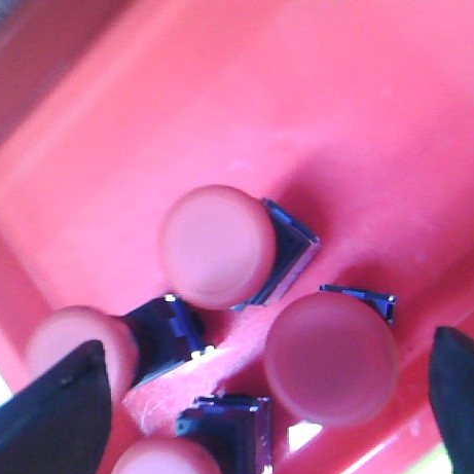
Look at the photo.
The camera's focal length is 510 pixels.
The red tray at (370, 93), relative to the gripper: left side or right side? right
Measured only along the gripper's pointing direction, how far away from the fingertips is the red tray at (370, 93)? 0.136 meters
